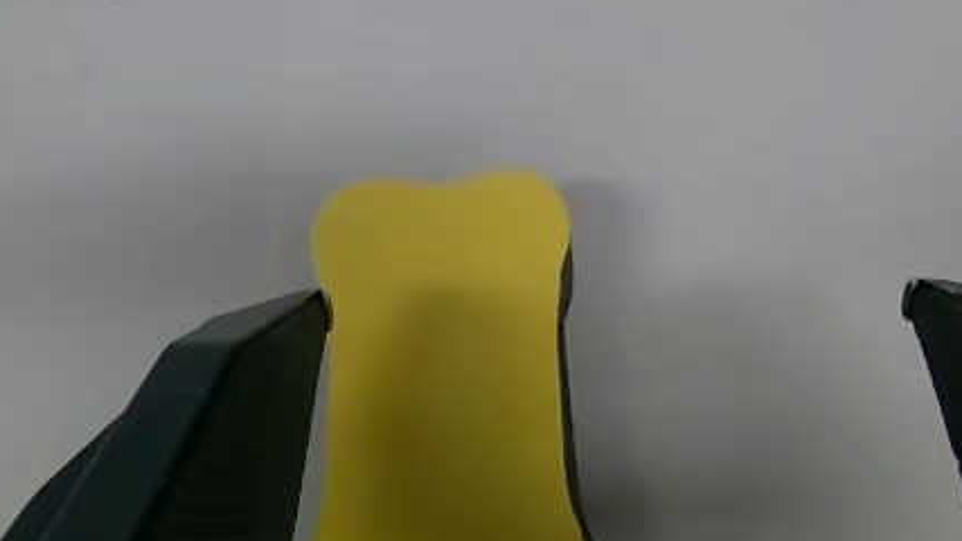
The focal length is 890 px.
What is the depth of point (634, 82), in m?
0.15
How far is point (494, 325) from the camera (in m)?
0.12
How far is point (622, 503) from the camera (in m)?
0.12
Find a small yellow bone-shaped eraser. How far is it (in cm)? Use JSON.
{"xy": [449, 420], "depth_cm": 11.0}
